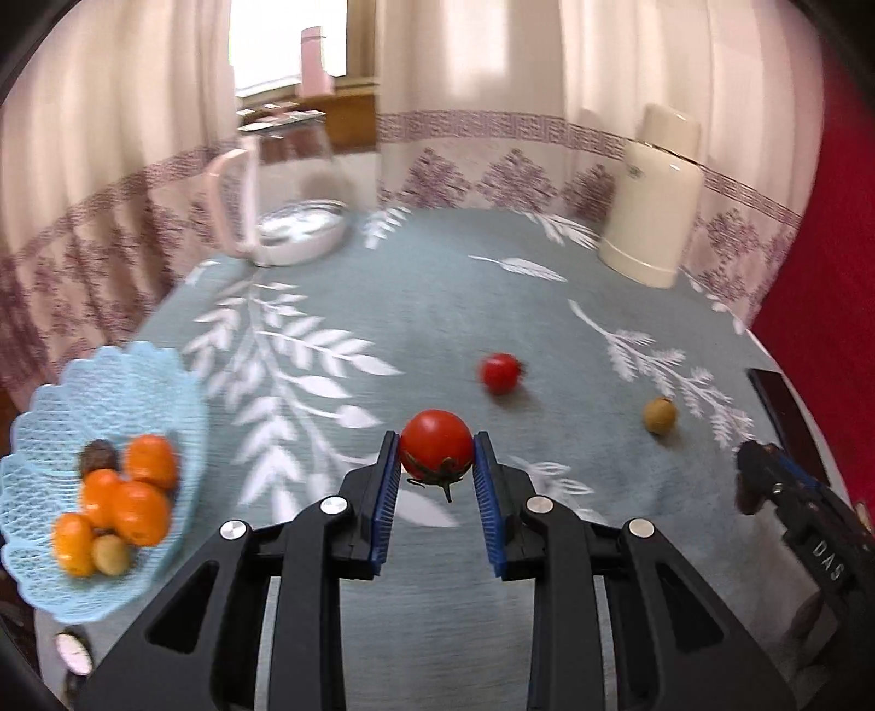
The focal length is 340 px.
How much is the width of the red cherry tomato at column 502, row 371? Tell me briefly.
Looks like 1.2 inches.
Tell me the distance from the viewpoint to the red cherry tomato at column 502, row 371. Tell me briefly.
It's about 9.0 inches away.
Next, the distance between the red cherry tomato at column 502, row 371 and the small tan fruit at column 660, row 413. Tell me briefly.
Looks like 4.9 inches.
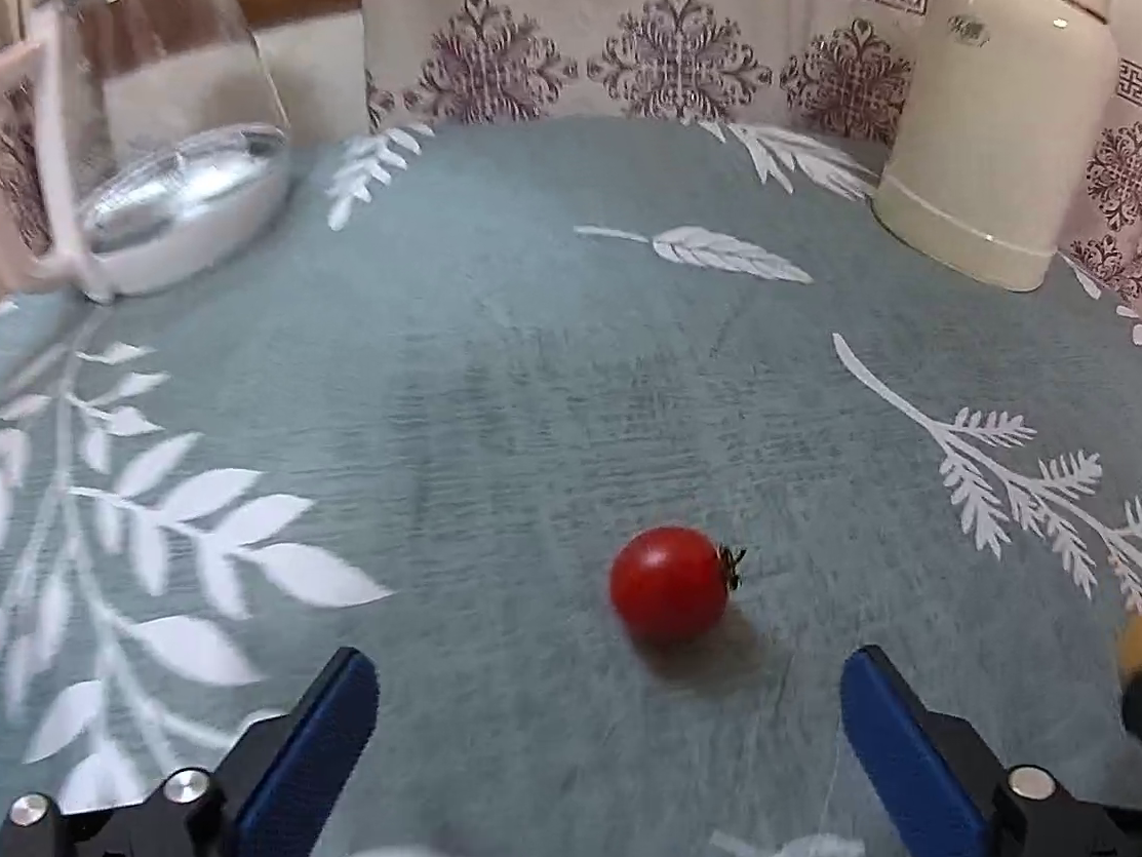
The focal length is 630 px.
How much is the width of the small red tomato at column 670, row 578? Tell me briefly.
Looks like 1.2 inches.
Tell me the distance from the viewpoint to the small red tomato at column 670, row 578. Tell me briefly.
It's about 5.8 inches away.
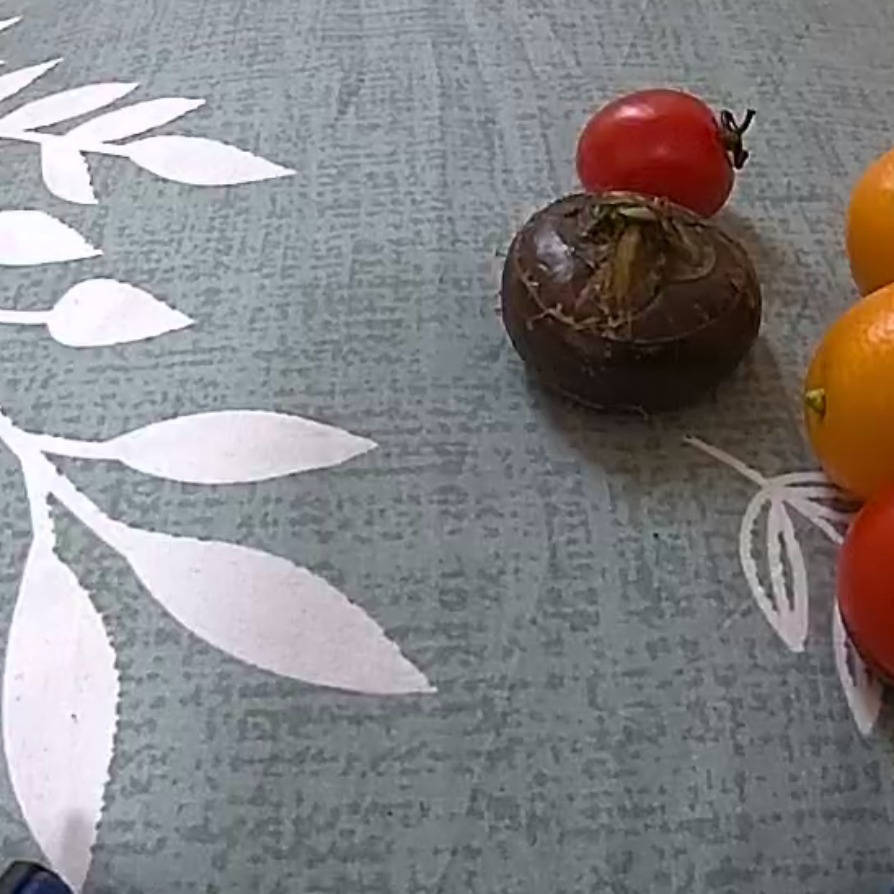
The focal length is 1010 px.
How much is the width of the dark purple-brown fruit at column 633, row 302? Tell me briefly.
Looks like 1.6 inches.
Tell me the distance from the viewpoint to the dark purple-brown fruit at column 633, row 302. Tell me briefly.
It's about 5.6 inches away.
